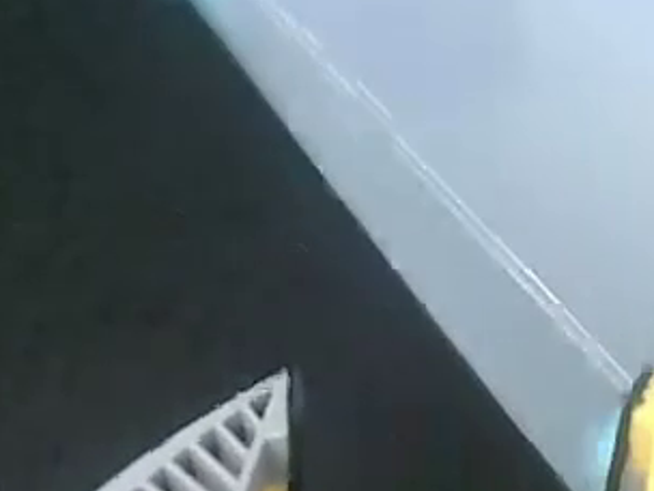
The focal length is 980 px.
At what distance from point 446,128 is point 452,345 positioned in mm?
63

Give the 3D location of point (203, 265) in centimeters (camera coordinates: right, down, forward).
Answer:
(-2.9, 0.5, 23.6)

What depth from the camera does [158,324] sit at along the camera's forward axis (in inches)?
8.98

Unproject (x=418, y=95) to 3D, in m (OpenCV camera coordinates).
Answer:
(0.024, -0.040, 0.261)

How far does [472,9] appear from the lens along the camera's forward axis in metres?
0.278

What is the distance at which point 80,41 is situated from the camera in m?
0.269

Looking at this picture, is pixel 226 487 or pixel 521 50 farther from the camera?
pixel 521 50

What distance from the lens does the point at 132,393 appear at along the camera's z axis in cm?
21.9

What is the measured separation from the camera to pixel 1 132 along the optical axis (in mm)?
254

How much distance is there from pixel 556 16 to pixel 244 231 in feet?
0.369

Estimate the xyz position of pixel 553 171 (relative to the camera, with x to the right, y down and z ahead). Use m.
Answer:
(0.059, -0.019, 0.250)

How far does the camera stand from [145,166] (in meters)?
0.250

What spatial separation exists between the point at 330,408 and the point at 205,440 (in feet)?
0.342

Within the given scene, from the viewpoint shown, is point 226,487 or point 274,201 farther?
point 274,201

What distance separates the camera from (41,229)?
240mm

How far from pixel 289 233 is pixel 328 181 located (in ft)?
0.055

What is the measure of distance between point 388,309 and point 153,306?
5.4 centimetres

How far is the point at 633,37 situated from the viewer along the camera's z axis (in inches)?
10.81

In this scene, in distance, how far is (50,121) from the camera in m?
0.256

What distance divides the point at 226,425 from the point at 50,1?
191 mm
